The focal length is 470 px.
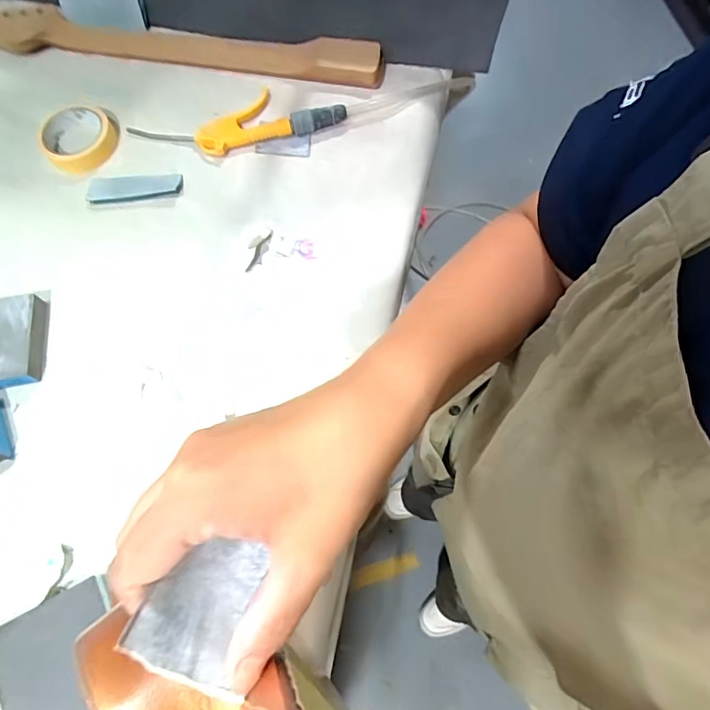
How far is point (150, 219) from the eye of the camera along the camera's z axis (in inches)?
23.24

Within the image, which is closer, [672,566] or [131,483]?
[672,566]

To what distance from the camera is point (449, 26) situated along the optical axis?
642 millimetres

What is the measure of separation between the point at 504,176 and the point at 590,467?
1.518 metres

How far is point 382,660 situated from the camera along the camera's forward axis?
1045 mm

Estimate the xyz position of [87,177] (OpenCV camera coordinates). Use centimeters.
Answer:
(-34.4, -22.8, 60.6)

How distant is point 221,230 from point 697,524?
55.9cm

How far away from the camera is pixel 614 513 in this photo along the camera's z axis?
0.520ft

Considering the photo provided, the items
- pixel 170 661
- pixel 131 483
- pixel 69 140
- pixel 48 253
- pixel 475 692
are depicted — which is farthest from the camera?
pixel 475 692

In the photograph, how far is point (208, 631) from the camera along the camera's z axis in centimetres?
17.3

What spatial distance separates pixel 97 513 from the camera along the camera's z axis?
463 millimetres

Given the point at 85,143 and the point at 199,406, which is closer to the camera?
the point at 199,406

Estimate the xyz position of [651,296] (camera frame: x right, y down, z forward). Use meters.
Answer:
(0.102, -0.020, 0.163)

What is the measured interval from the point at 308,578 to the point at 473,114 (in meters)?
1.414

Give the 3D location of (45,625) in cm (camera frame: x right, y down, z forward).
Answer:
(-26.3, 23.0, 40.2)

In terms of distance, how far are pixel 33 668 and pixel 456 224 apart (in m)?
1.405

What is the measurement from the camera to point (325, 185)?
0.605 metres

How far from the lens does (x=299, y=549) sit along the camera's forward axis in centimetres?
16.7

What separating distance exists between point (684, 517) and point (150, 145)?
69.3 cm

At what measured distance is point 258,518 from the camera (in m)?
0.161

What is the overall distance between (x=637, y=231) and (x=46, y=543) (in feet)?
1.736

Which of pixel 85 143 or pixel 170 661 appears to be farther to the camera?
pixel 85 143

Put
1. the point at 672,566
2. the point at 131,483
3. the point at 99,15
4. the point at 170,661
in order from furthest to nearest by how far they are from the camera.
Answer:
the point at 99,15
the point at 131,483
the point at 170,661
the point at 672,566
